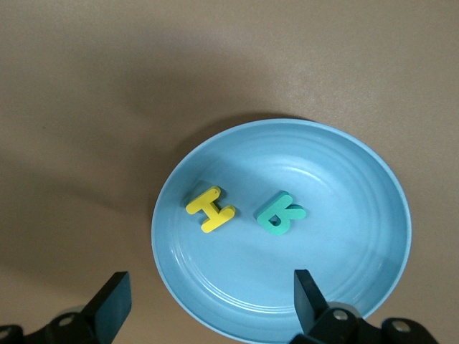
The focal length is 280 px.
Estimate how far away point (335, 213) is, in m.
0.224
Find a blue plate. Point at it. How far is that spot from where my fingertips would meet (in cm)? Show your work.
Where the fingertips would meet: pixel (212, 274), depth ≈ 16.4 cm
Blue plate: pixel (228, 274), depth ≈ 24.6 cm
Ahead = object depth - fingertip depth = 24.6 - 16.4 = 8.2 cm
Right of the fingertips ≈ 0.9 cm
Down from the fingertips ≈ 3.0 cm
Distance = √(ahead² + right² + down²) = √(8.2² + 0.9² + 3.0²) = 8.8 cm
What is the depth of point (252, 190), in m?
0.223
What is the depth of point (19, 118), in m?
0.220
